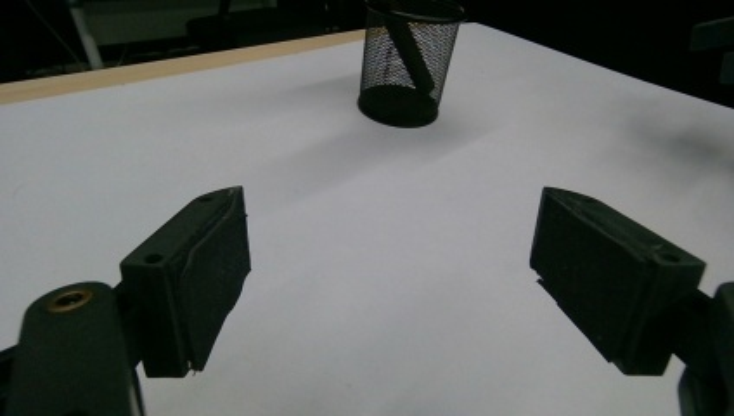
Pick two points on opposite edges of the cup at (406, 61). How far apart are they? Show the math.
Real span ≈ 7.4 cm
Opposite edges: (364, 58), (447, 65)
Apparent span = sqrt((447 - 364)^2 + (65 - 58)^2) = 83 px
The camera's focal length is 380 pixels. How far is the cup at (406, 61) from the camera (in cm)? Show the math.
Depth = focal length * real span / apparent span = 380 * 7.4 / 83 = 33.9 cm
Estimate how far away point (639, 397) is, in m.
0.184
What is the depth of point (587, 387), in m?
0.185
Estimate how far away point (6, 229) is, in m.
0.216
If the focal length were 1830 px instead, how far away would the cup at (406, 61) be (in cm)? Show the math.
Depth = focal length * real span / apparent span = 1830 * 7.4 / 83 = 163.2 cm
